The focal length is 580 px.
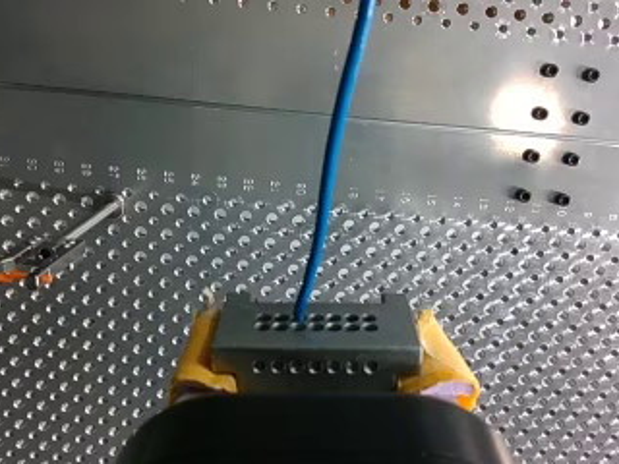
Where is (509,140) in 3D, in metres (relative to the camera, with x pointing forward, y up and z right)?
(0.432, 0.067, 0.147)

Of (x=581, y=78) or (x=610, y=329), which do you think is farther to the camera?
(x=610, y=329)

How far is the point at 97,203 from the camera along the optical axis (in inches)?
17.44

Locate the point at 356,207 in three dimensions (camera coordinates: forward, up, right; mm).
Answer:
(445, 18, 36)

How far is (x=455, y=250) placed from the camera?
0.46m

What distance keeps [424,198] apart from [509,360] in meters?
0.16

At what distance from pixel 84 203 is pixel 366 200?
0.702 ft

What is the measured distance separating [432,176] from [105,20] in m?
0.26

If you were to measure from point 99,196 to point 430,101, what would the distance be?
255 mm

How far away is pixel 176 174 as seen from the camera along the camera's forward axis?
43.7 cm

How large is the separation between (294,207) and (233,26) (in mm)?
136

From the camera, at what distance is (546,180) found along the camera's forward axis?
440 mm

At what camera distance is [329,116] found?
426mm

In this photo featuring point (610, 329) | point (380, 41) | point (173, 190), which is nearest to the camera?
point (380, 41)

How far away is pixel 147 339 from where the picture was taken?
47.5 centimetres

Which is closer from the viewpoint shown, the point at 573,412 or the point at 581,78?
the point at 581,78

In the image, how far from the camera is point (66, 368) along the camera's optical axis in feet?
1.58

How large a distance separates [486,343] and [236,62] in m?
0.29

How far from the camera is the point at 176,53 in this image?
413 mm

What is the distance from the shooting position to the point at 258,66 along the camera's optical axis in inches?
16.38

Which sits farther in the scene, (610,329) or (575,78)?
(610,329)

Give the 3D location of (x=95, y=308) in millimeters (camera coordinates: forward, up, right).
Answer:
(466, -61, -171)

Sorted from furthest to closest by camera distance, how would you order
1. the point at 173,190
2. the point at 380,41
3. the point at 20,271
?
the point at 173,190, the point at 380,41, the point at 20,271
